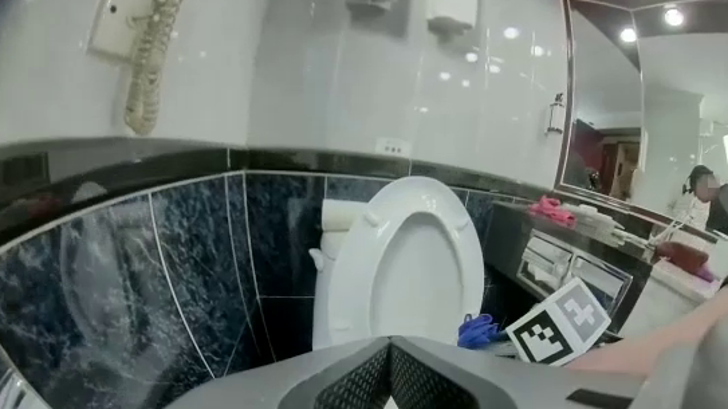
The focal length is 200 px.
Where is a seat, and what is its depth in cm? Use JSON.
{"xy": [406, 250], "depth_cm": 42.3}
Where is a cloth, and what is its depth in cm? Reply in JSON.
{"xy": [479, 327], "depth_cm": 29.8}
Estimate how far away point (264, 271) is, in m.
0.58
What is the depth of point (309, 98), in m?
0.45
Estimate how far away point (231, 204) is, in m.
0.41
